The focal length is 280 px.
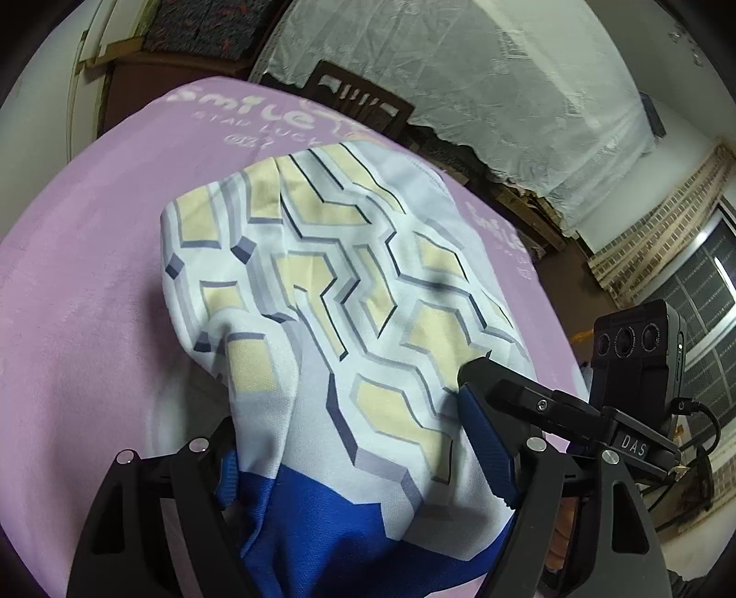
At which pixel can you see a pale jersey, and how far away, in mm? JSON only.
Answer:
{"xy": [350, 285], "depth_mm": 121}

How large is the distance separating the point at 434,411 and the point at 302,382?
5.5cm

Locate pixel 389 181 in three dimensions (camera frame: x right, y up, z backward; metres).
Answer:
(0.011, 0.073, -0.145)

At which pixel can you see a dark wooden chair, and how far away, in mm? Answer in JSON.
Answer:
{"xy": [359, 101], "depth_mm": 715}

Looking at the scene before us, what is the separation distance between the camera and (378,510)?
0.08 m

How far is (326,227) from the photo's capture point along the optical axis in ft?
0.42

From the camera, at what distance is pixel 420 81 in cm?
76.4

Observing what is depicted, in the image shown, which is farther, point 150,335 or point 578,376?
point 578,376

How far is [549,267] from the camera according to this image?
1560 mm

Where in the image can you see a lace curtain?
[483,83]

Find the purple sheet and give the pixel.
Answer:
(92, 295)

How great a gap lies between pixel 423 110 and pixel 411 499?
1174mm

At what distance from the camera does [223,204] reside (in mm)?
112

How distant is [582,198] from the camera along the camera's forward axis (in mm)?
1162

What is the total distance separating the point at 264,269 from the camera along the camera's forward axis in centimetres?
11.0

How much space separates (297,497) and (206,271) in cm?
9.0

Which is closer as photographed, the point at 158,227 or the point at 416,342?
the point at 416,342

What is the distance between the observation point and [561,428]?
93 millimetres

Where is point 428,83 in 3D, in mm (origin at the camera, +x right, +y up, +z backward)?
(216, 847, -772)

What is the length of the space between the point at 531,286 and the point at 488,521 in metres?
0.60

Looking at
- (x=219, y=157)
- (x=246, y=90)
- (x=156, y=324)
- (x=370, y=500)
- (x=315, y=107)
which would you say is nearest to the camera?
(x=370, y=500)
